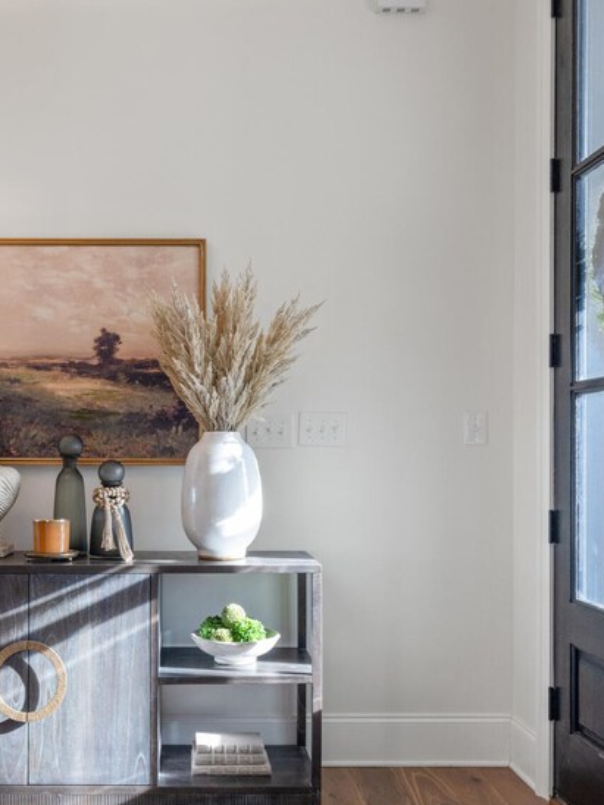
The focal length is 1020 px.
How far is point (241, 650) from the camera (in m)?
2.916
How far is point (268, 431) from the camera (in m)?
3.307
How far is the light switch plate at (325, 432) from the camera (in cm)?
331.6
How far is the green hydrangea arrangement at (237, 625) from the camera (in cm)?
294.5
